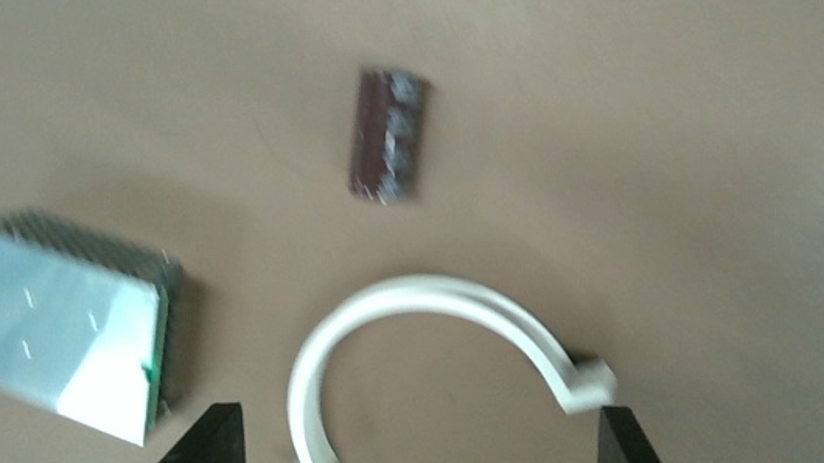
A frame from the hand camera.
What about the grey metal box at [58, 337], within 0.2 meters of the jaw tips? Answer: no
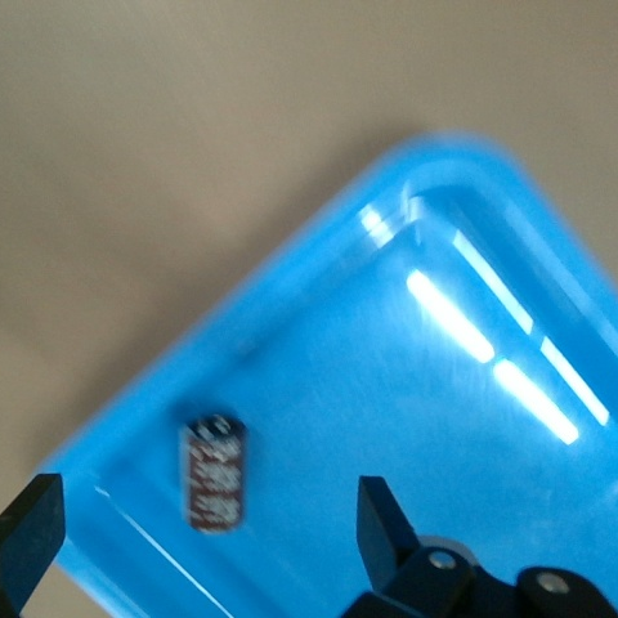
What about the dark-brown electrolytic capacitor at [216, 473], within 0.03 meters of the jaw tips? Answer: no
